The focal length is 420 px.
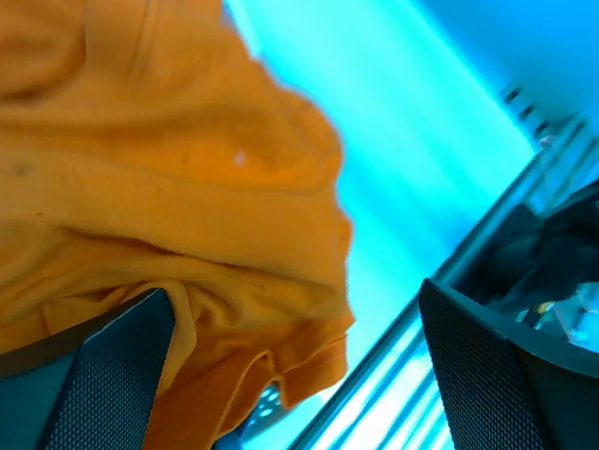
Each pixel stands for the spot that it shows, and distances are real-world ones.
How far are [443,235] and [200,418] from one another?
1.033 ft

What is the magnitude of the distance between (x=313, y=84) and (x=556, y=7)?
1.116ft

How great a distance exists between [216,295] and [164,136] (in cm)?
6.5

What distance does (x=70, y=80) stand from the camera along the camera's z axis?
0.145 metres

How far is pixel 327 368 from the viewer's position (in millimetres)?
238

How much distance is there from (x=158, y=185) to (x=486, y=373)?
0.388ft

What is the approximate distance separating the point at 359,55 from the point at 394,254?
9.01 inches

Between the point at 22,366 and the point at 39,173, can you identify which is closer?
the point at 22,366

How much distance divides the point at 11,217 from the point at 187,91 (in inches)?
2.64

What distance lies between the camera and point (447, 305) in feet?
0.395

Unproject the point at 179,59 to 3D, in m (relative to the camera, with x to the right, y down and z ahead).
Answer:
(-0.039, -0.054, 0.138)

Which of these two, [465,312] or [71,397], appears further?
[465,312]

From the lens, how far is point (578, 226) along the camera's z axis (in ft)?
1.015

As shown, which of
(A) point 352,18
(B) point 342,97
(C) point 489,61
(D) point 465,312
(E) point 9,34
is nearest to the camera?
(D) point 465,312

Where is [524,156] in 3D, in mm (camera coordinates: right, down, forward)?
(279, -85, 512)

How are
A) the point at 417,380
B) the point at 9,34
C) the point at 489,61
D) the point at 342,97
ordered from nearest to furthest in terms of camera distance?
the point at 9,34 → the point at 417,380 → the point at 342,97 → the point at 489,61

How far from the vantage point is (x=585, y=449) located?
0.063m

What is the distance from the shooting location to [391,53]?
48.7 cm

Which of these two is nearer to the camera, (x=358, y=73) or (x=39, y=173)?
(x=39, y=173)

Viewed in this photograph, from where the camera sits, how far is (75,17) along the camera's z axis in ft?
0.539

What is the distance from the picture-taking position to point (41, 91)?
5.82 inches

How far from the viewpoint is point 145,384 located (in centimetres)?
11.8

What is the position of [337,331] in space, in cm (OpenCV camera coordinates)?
(2.3, 6.3, 24.4)
